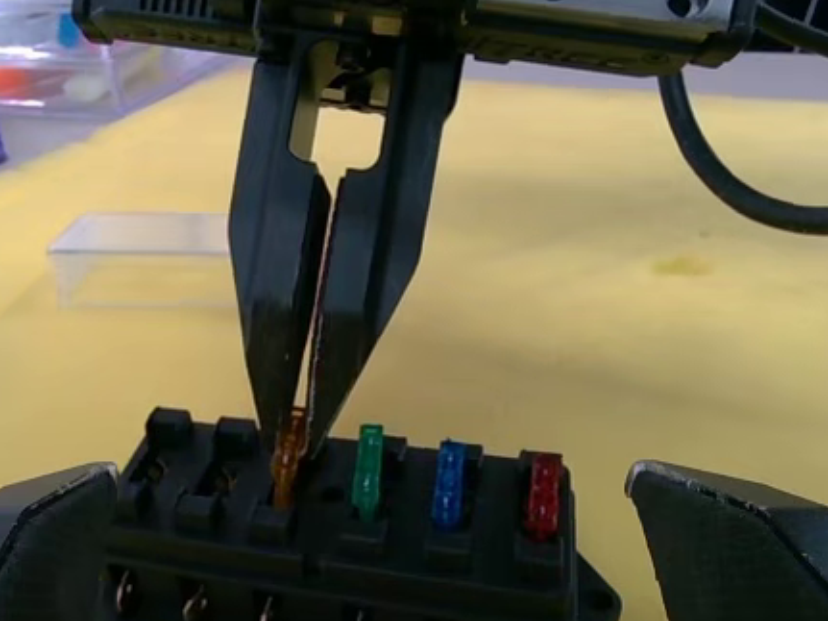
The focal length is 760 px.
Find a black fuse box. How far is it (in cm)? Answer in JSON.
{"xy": [475, 618], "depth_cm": 13.3}
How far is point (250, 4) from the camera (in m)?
0.14
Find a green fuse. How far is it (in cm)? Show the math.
Position in the image: (367, 475)
Edges: (364, 520), (371, 426)
Span in pixels = √((371 - 364)² + (520 - 426)²) = 94 px
Physical span ≈ 1.8 cm
Distance = focal length × physical span / span in pixels = 760 × 1.8 / 94 = 14.6 cm
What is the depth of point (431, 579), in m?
0.13
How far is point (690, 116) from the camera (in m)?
0.18
